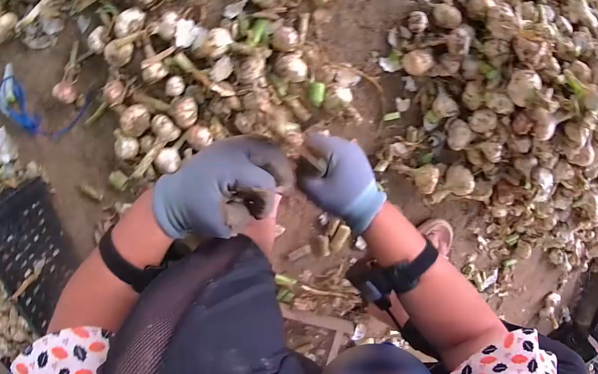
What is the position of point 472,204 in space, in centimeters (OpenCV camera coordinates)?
(37.3, 3.8, 61.2)

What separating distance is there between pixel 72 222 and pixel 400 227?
63.1 cm

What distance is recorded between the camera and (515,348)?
0.222 metres

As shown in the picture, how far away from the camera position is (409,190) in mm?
574

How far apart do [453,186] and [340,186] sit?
0.323m

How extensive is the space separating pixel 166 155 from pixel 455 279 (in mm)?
446

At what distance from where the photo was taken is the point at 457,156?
565mm

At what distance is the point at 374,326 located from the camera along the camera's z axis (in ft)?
2.328

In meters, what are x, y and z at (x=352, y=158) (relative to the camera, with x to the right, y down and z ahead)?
(0.058, -0.031, 0.337)

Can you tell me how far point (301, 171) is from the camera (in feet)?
1.143

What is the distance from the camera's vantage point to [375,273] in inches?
14.11

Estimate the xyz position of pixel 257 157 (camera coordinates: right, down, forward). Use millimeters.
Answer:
(-37, -26, 277)

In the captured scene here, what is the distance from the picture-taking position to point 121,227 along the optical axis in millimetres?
272

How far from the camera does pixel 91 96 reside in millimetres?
464

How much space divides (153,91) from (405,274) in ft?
1.534

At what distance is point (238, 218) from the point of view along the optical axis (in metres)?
0.273
